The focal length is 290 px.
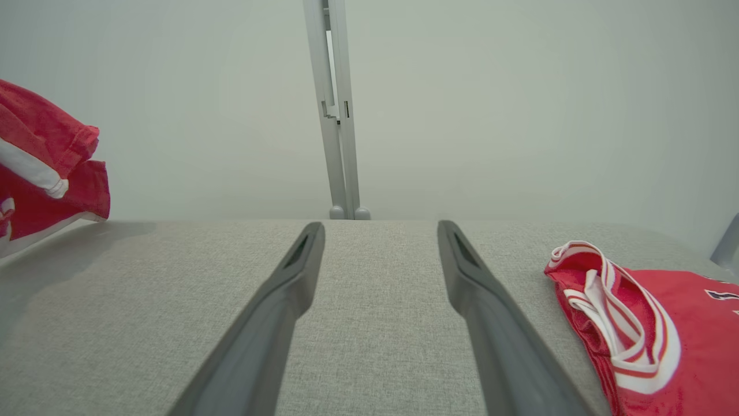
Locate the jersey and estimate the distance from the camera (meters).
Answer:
(664, 323), 0.206 meters

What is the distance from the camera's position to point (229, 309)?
0.27m

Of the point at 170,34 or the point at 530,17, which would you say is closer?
the point at 530,17

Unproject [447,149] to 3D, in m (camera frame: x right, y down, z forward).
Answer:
(0.177, -0.131, 0.641)

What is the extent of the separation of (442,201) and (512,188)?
16.3 centimetres

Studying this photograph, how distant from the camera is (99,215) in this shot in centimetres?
44.9

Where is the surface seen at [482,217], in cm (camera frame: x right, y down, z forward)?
(28.2, 2.5, 70.4)

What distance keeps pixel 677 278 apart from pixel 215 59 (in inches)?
32.84

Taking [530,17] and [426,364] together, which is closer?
[426,364]

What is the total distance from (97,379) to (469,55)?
68.9 centimetres

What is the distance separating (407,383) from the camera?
0.20 meters

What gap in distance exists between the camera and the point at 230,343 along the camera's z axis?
6.2cm

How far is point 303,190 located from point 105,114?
0.55 m

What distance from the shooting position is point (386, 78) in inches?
23.32

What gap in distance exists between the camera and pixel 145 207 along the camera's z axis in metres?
0.84

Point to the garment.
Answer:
(46,174)

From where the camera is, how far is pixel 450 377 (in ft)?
0.68

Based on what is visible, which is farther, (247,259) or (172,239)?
(172,239)

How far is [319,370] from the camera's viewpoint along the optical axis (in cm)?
21.6

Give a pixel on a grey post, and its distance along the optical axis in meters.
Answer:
(338, 115), 0.646 meters
